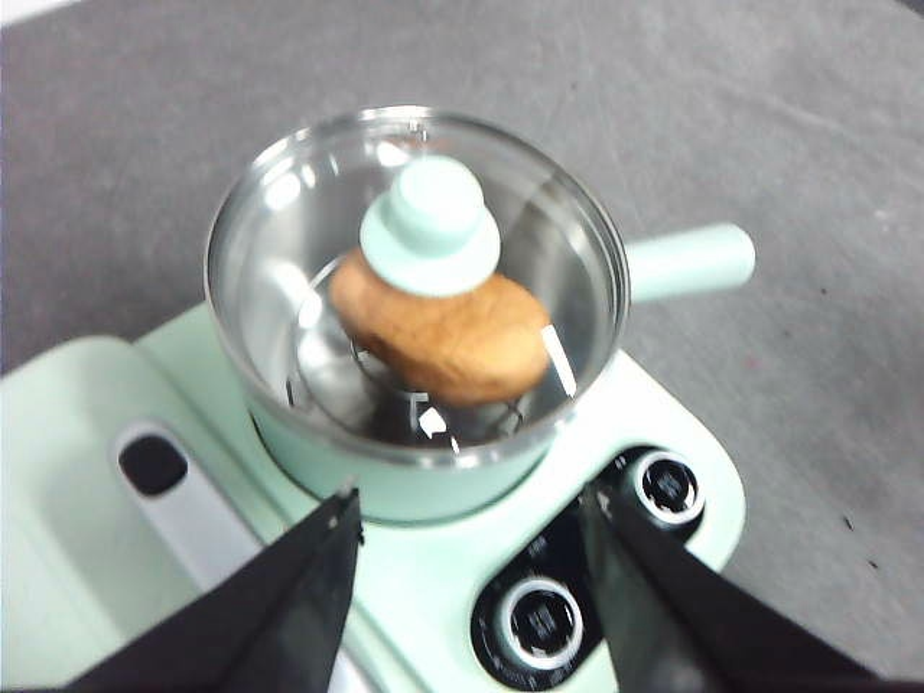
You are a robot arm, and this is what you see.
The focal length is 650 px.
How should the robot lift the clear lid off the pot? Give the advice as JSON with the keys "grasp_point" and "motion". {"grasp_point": "the mint-green knob in the middle of the lid", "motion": "close gently on the knob and lift straight up slowly"}
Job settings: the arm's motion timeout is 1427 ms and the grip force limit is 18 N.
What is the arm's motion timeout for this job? The arm's motion timeout is 1427 ms.
Would the gripper still be short of the potato at <449, 340> after advancing 5cm in the direction it points? Return a boolean. True
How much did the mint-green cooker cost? Can't tell from the photo.
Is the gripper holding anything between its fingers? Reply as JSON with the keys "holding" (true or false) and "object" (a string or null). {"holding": false, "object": null}
